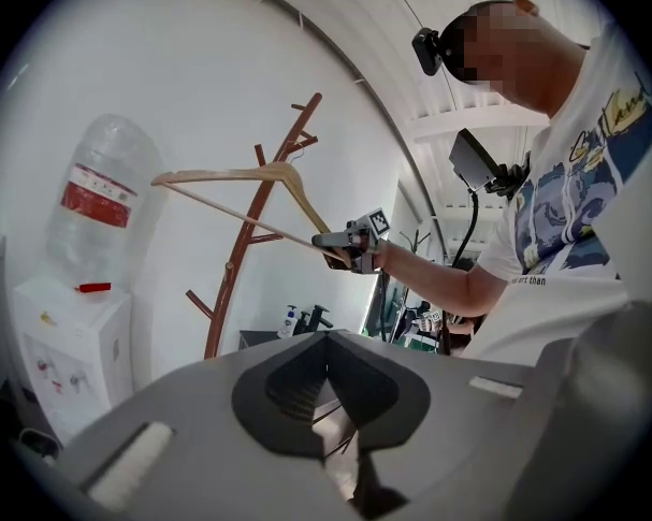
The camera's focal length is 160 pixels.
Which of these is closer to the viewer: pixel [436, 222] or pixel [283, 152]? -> pixel [283, 152]
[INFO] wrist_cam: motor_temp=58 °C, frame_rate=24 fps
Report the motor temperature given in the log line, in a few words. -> 58 °C
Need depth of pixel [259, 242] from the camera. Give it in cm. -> 39.9 centimeters
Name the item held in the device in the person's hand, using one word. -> Hanger
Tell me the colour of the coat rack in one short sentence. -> The coat rack is reddish-brown.
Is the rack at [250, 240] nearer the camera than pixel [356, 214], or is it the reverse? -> the rack at [250, 240]
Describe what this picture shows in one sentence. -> A person in a patterned white T-shirt holds a wooden hanger with a hand-held gripper, with a coat rack and a water dispenser near a white wall.
